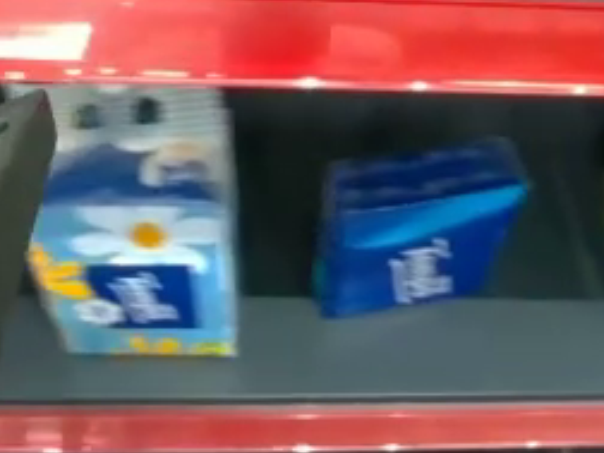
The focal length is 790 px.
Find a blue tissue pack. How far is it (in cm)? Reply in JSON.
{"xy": [418, 207], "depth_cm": 56.1}
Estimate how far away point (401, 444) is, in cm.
62.5
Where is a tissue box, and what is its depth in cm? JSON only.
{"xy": [130, 255], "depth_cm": 52.1}
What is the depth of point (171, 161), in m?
0.505
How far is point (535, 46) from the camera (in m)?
0.312
